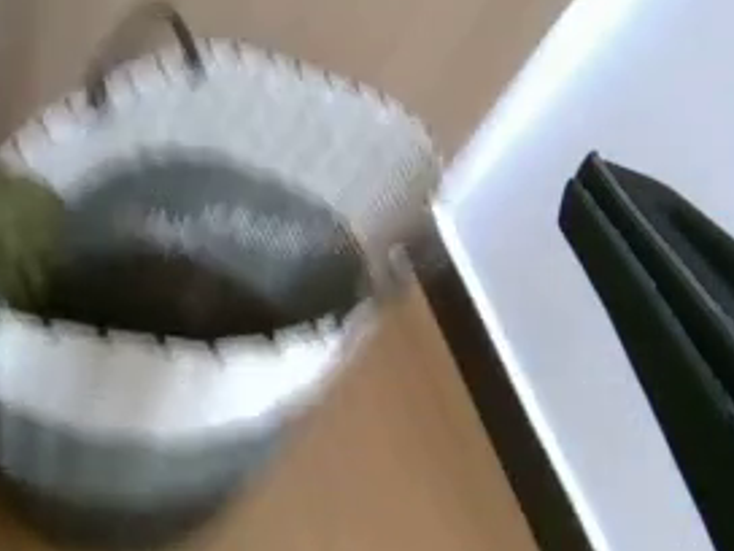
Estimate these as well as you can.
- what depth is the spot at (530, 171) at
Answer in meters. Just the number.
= 1.297
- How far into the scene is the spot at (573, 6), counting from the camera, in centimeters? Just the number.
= 122.0
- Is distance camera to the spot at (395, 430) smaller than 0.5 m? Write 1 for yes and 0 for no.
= 0
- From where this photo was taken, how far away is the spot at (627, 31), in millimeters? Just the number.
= 1181
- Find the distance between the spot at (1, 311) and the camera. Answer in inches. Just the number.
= 23.5
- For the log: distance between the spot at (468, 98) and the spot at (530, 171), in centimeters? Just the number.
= 13.9
